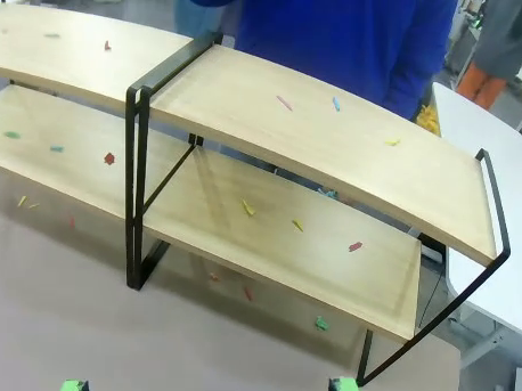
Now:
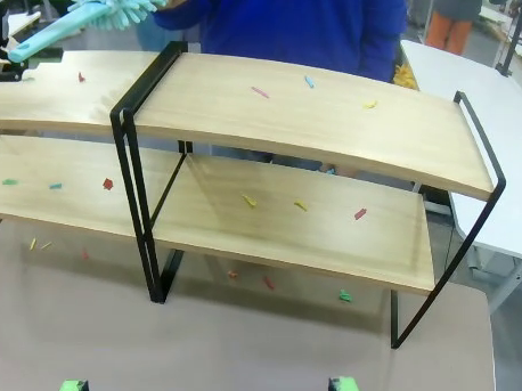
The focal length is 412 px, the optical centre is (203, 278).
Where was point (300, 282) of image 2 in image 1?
[279, 299]
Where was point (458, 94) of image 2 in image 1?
[482, 151]
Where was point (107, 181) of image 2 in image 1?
[109, 156]
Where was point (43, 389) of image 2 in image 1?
[1, 351]
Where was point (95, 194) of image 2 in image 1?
[94, 166]
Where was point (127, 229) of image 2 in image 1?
[118, 209]
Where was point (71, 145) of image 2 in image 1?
[82, 111]
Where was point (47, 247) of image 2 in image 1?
[34, 208]
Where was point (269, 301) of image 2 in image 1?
[244, 312]
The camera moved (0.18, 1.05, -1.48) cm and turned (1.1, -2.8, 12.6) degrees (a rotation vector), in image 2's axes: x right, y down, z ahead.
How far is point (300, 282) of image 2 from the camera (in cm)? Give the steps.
Same point in image 1: (279, 299)
Lens distortion: small
Without the rotation = (279, 299) rotated by (-1.1, 2.8, -12.6) degrees = (304, 288)
Shift in y = 288 - 282 = 6 px, too small to triangulate
Depth ~ 69.9 cm
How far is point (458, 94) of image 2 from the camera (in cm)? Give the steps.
Same point in image 1: (482, 151)
Lens distortion: too large to triangulate
Depth ~ 44.5 cm
